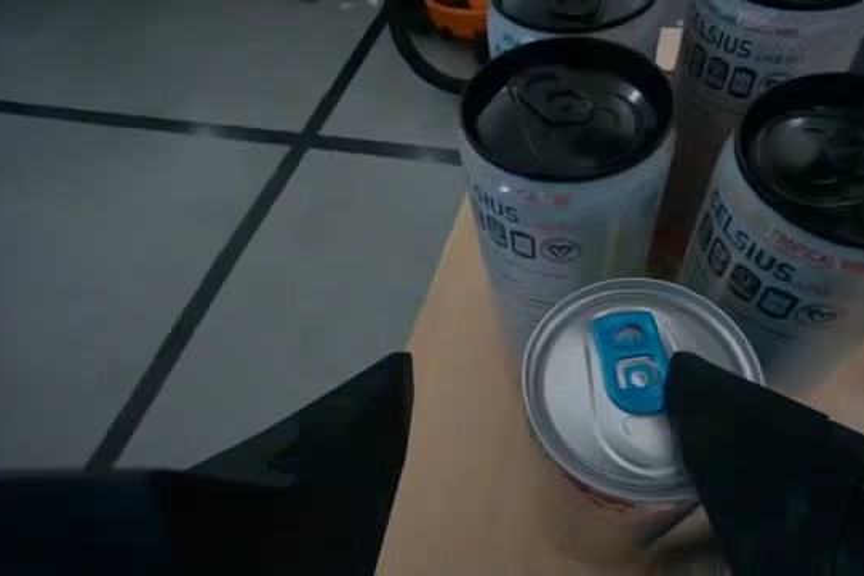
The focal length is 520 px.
gripper tip distance to the blue-tab can at (642,376): 19 millimeters
